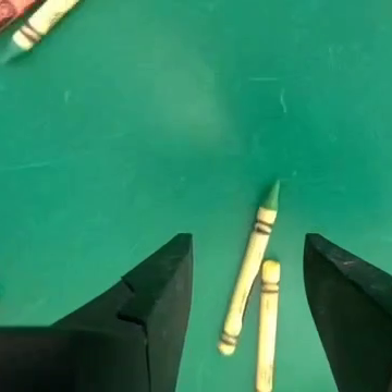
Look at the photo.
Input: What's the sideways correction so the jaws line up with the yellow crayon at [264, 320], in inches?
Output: 0.4 in to the right
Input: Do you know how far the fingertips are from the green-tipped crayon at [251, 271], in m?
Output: 0.066 m
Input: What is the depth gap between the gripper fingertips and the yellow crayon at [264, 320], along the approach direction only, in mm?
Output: 45 mm
